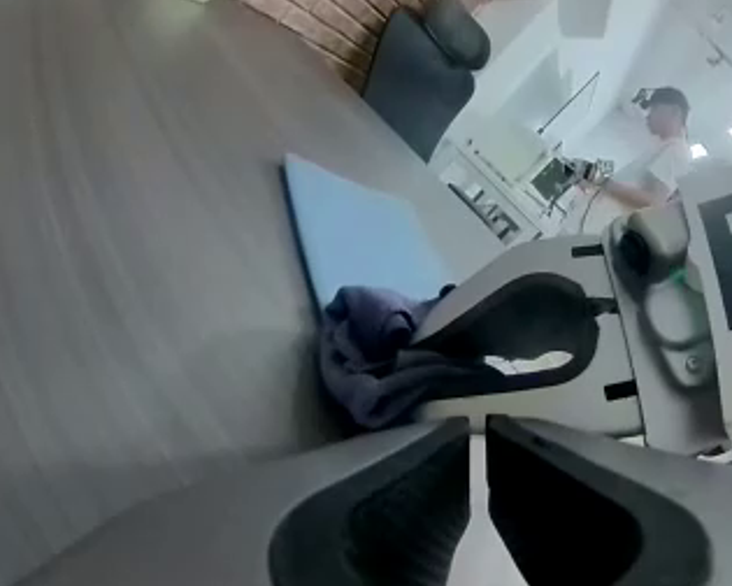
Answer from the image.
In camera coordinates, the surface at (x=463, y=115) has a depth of 1.347 metres.
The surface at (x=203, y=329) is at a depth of 0.166 metres.
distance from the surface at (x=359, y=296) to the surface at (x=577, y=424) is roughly 0.116 metres
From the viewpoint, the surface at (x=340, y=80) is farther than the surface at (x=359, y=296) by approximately 0.533 metres.
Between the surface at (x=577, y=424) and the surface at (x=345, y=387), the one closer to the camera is the surface at (x=577, y=424).
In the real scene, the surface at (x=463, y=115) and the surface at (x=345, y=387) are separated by 1.493 metres, point to point.
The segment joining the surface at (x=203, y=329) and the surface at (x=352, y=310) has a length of 0.071 metres.
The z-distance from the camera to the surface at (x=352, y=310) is 0.182 metres.
